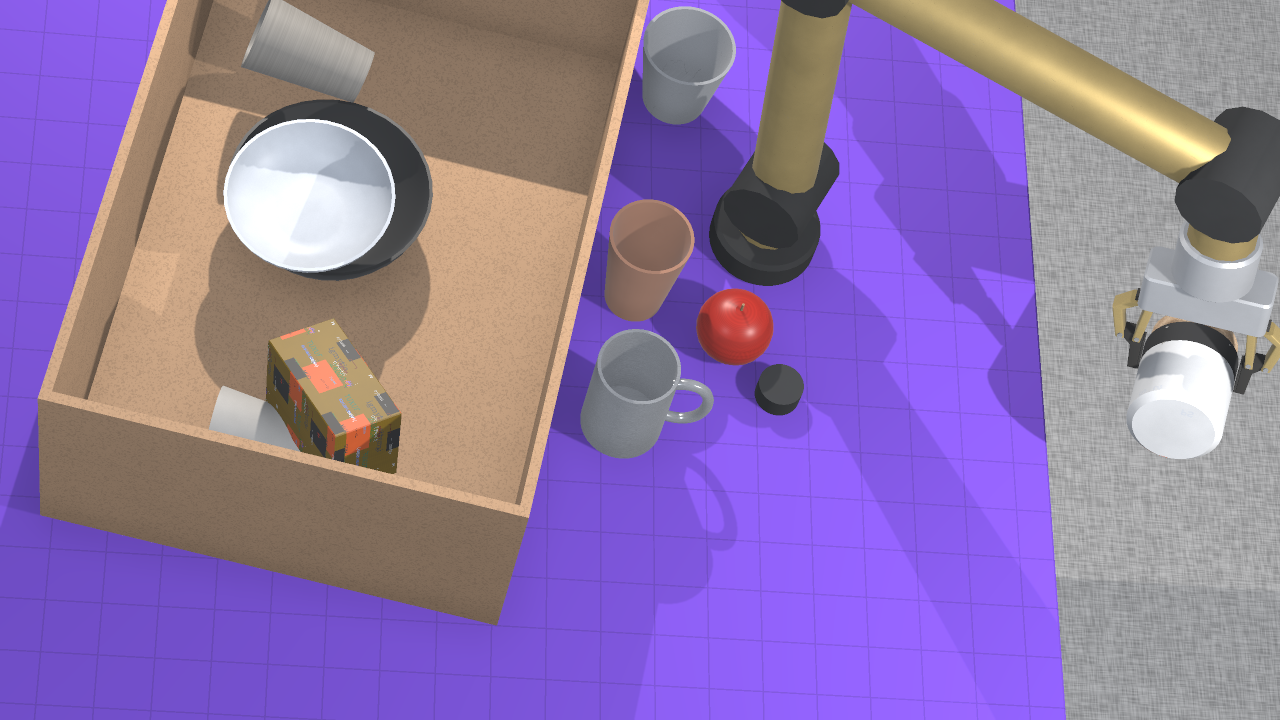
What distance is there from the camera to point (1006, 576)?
2837 millimetres

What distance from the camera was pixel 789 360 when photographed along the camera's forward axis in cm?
290.5

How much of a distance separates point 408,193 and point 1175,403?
2.325ft

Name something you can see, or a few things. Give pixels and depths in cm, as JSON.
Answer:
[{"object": "cylinder", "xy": [779, 389], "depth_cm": 286.5}, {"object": "jar", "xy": [1183, 388], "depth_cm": 273.1}]

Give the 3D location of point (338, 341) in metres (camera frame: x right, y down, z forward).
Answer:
(-0.254, -0.016, 2.698)

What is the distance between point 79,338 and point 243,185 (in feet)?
0.851

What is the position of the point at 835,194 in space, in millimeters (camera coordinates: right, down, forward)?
(183, -155, 2996)

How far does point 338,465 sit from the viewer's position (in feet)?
8.342

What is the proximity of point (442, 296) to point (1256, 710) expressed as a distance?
1.369m

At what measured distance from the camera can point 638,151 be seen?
298.5 cm

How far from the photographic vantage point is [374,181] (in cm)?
282.7

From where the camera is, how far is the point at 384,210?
2809mm

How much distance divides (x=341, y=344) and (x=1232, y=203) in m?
0.748

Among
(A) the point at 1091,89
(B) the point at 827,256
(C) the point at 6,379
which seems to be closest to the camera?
(A) the point at 1091,89

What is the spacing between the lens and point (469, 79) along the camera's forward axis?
2989mm

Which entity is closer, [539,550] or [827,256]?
[539,550]

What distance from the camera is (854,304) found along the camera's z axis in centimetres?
294.4

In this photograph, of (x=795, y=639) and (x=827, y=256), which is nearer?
(x=795, y=639)
